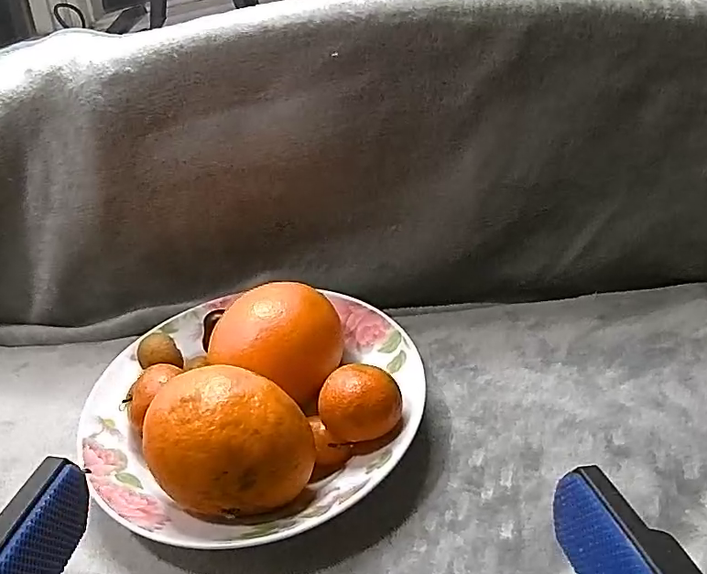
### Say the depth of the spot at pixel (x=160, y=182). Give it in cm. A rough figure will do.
32 cm

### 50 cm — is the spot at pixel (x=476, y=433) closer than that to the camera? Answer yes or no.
yes

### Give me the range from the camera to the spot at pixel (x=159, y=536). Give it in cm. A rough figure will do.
21 cm

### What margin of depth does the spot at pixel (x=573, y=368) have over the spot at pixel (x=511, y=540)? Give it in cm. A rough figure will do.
8 cm

